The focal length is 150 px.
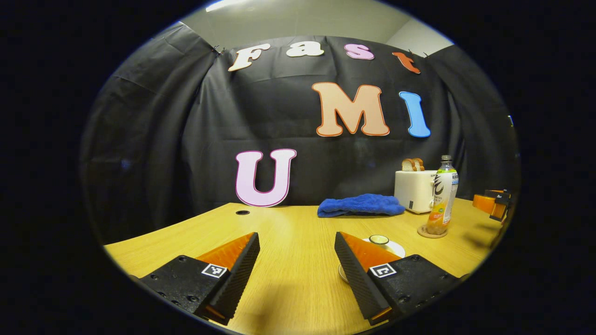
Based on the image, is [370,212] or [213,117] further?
[213,117]

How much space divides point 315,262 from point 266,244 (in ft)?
0.399

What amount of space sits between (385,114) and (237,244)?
78.4cm

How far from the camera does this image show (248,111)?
64.5 centimetres

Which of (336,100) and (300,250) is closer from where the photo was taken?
(300,250)

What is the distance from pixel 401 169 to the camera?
586 mm

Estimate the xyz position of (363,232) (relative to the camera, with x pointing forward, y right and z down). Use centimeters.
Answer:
(31.7, 16.5, 18.1)

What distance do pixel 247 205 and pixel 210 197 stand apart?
0.203 m

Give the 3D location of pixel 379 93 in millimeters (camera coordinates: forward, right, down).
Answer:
(591, 420, -441)

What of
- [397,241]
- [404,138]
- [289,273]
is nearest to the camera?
[289,273]

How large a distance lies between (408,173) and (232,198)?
2.442ft

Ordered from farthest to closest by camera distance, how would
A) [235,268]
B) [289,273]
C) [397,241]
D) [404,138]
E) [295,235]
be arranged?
[404,138] > [295,235] > [397,241] > [289,273] > [235,268]

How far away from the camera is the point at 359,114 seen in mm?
608

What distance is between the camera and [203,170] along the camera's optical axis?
613 mm

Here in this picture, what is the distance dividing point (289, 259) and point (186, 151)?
0.699m

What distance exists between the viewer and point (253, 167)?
0.633 metres

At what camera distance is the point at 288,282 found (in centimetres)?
15.7

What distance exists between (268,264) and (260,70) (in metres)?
0.952

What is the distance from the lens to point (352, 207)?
433 mm

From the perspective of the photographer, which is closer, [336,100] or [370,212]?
[370,212]

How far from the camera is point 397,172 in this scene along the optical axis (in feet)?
1.734

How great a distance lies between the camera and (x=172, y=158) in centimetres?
52.2

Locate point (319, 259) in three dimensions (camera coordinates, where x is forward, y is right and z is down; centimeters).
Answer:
(22.0, 4.0, 18.5)
